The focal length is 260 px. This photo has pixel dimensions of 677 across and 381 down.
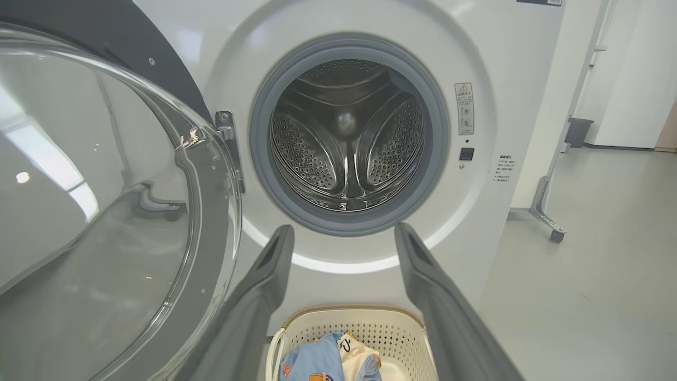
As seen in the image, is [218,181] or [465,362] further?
[218,181]

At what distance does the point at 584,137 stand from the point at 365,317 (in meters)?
3.332

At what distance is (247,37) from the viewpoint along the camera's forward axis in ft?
1.155

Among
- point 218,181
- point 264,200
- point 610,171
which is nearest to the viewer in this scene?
point 218,181

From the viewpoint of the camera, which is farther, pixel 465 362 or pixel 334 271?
pixel 334 271

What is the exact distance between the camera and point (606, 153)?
8.336 ft

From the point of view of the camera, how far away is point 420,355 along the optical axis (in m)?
0.495

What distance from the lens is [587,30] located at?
844mm

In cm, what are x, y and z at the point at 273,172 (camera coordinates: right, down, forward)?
(-11.5, -5.9, 44.9)

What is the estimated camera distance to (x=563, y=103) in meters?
0.957

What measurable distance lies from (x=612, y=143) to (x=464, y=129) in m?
3.430

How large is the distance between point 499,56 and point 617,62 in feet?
10.820

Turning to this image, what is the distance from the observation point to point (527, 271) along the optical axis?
871 mm

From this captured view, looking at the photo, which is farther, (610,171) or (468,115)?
(610,171)

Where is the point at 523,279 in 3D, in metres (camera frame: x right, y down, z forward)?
(0.600, 0.239, 0.832)

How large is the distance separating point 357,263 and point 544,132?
1.007 m

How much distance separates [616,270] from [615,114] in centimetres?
261.8

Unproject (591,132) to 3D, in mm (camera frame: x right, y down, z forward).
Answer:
(2634, -778, 2594)

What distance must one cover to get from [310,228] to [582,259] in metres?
1.064

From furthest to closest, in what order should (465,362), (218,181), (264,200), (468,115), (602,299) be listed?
(602,299)
(264,200)
(468,115)
(218,181)
(465,362)

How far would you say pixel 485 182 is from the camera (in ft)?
1.427

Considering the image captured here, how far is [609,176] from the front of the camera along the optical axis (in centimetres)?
182.6

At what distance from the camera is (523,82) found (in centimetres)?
36.8
